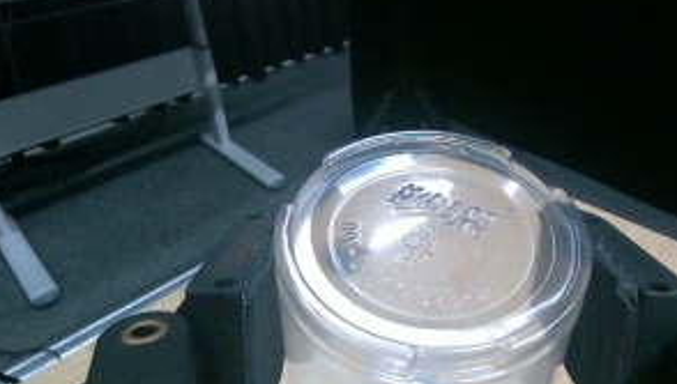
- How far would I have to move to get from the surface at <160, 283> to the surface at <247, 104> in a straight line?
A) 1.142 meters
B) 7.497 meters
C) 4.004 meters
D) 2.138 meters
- A
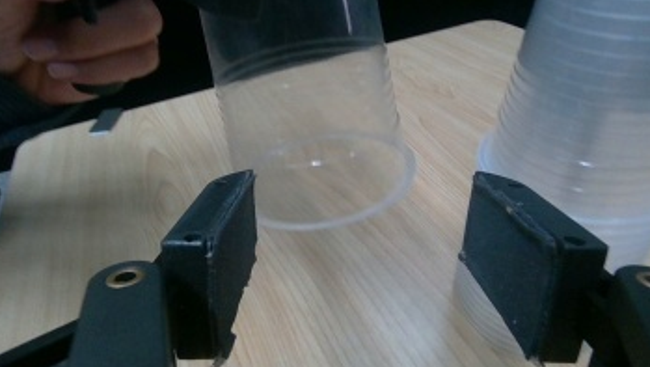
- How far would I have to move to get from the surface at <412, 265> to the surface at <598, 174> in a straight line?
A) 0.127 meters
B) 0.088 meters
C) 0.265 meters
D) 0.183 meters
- A
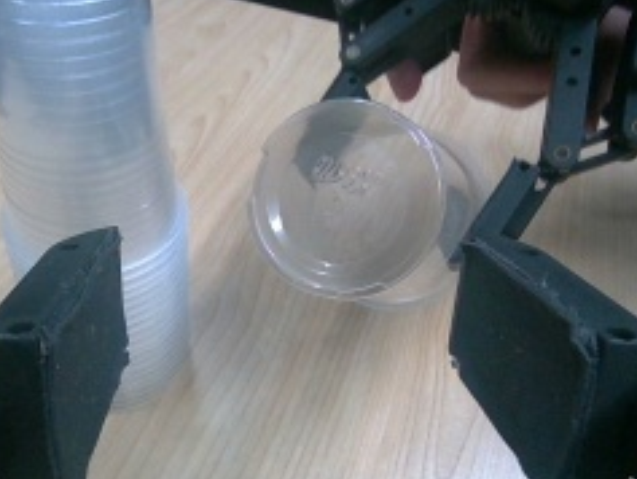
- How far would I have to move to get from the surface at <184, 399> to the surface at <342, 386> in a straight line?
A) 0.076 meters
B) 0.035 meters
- A
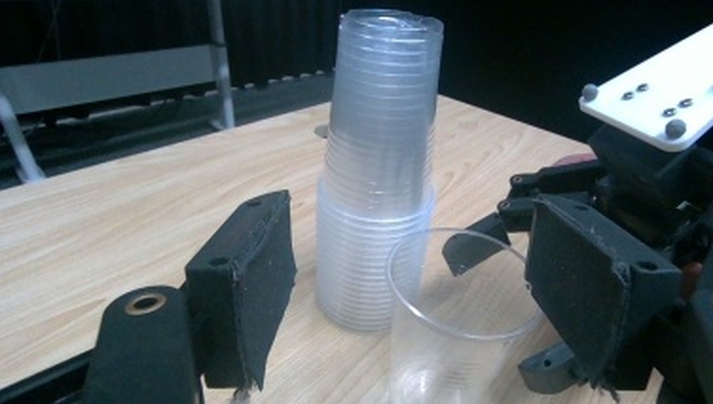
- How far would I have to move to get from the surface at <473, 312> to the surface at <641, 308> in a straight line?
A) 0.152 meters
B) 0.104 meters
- A
